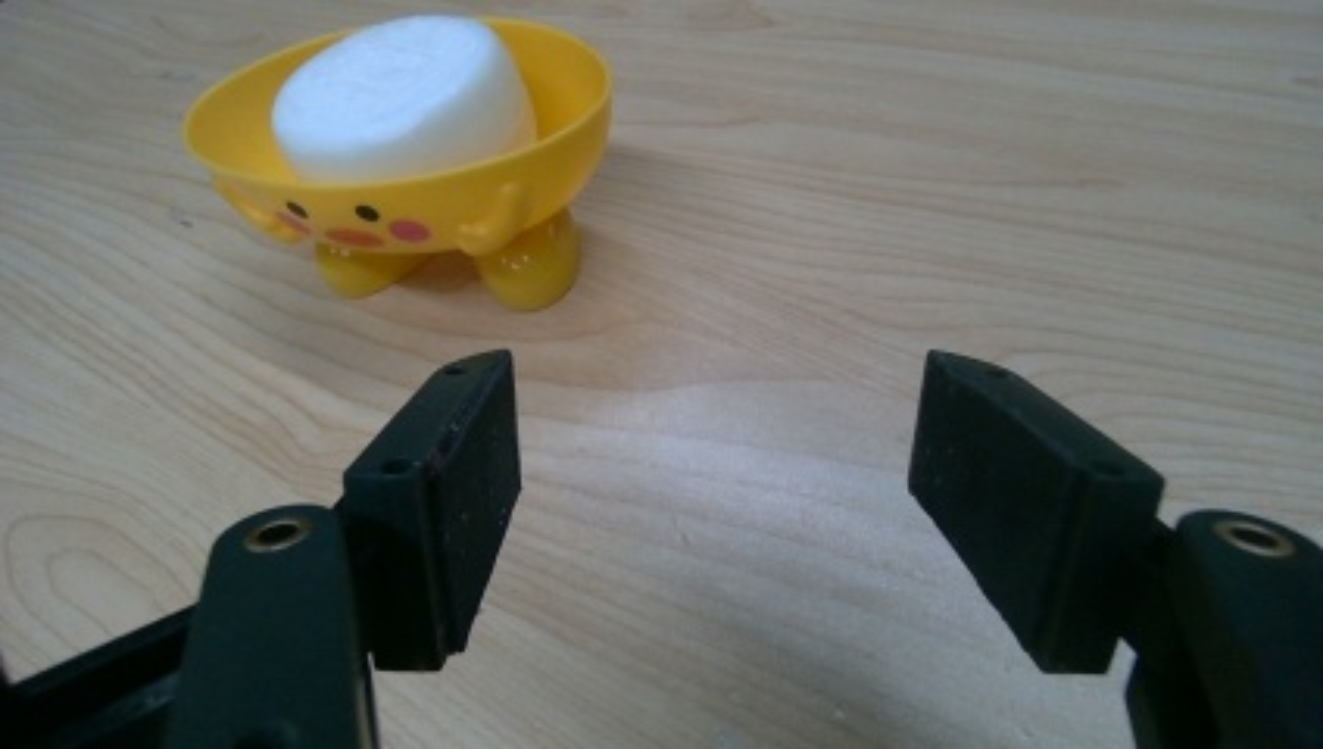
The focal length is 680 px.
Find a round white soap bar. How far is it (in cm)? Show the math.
Location: (400, 104)
Endpoints: (275, 136), (512, 68)
Apparent size = sqrt((512 - 275)**2 + (136 - 68)**2) = 247 px
Actual size ~ 6.2 cm
Distance from the camera = focal length * actual size / apparent size = 680 * 6.2 / 247 = 17.1 cm
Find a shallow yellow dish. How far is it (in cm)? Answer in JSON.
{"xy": [485, 210], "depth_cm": 16.5}
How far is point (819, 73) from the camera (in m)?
0.252
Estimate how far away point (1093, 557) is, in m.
0.071
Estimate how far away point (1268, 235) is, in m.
0.178
